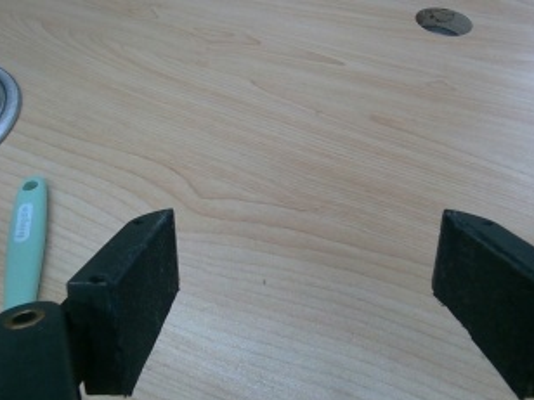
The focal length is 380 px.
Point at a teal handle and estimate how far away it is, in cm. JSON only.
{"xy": [26, 234], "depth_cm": 18.6}
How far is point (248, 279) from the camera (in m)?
0.18
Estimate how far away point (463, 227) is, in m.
0.09
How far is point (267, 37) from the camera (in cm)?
31.1
